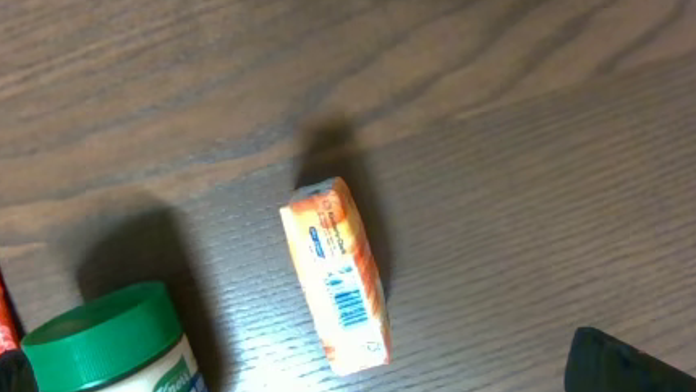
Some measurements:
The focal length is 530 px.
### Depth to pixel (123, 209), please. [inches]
About 10.0 inches

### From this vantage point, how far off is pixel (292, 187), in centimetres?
About 25.7 centimetres

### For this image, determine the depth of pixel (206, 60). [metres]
About 0.248 metres

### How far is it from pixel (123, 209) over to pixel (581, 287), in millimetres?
About 230 millimetres

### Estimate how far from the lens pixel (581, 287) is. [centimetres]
About 27.0 centimetres

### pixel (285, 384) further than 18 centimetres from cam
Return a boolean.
True

